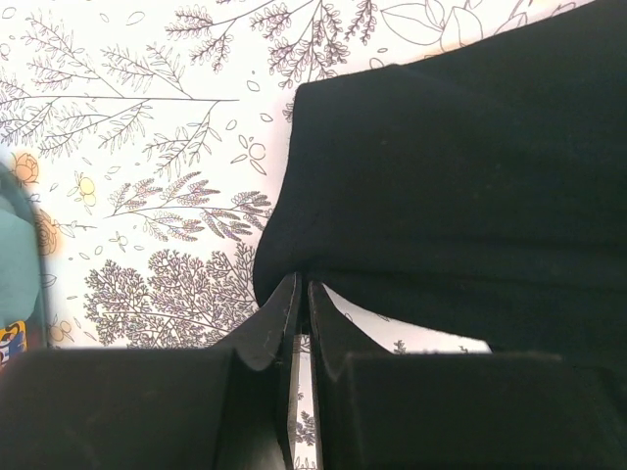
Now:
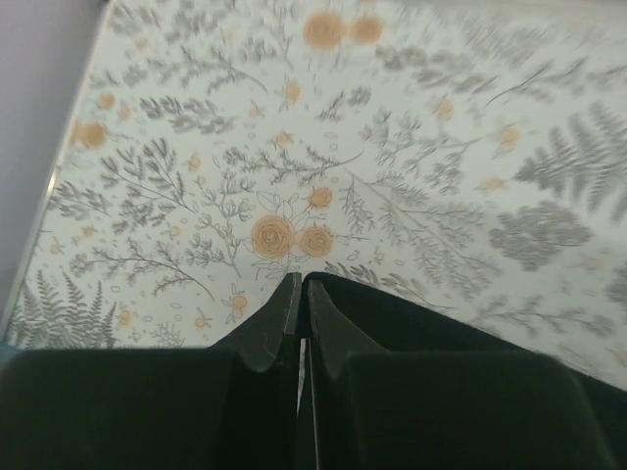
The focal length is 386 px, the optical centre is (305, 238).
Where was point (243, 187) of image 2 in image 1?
out of view
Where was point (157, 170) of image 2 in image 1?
out of view
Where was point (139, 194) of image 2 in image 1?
out of view
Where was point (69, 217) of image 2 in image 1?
out of view
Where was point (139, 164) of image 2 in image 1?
out of view
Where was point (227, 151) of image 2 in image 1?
out of view
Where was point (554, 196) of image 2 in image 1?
out of view
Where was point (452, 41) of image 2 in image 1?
out of view
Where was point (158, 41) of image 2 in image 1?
out of view
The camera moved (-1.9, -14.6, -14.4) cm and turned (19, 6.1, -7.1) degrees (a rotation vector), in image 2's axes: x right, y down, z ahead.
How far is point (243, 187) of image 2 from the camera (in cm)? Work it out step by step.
Match in image 1: out of view, so can't triangulate
Depth by eye ≈ 35.8 cm
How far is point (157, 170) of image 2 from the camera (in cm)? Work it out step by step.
Match in image 1: out of view, so can't triangulate
Depth by eye ≈ 37.7 cm
